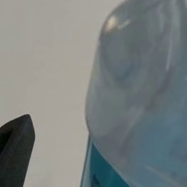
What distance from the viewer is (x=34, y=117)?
22.0 cm

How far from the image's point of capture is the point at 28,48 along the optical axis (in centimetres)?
26.1

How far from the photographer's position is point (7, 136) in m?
0.112

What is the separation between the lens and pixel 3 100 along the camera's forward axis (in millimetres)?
226

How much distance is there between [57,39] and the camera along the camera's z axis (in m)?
0.271

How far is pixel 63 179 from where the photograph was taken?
19.2 cm

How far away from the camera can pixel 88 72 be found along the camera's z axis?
25.1cm
